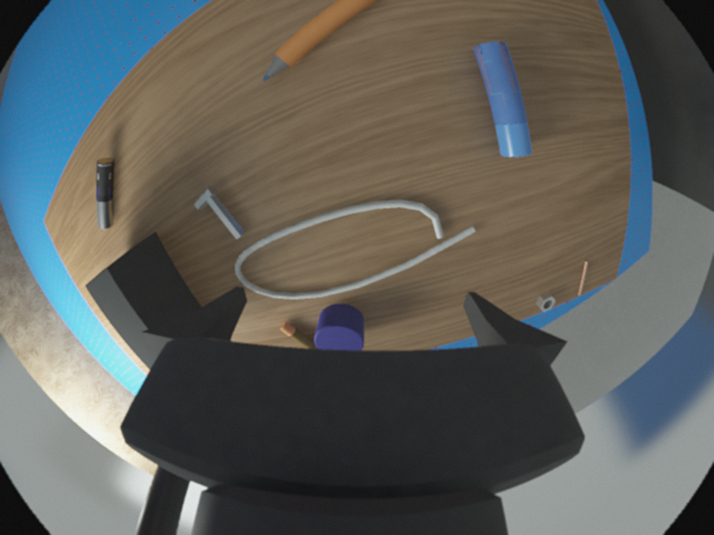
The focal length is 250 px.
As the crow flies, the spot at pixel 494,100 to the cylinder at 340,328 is 18 centimetres.
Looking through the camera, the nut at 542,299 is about 18 centimetres away.
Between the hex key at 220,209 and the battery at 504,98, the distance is 19 centimetres.
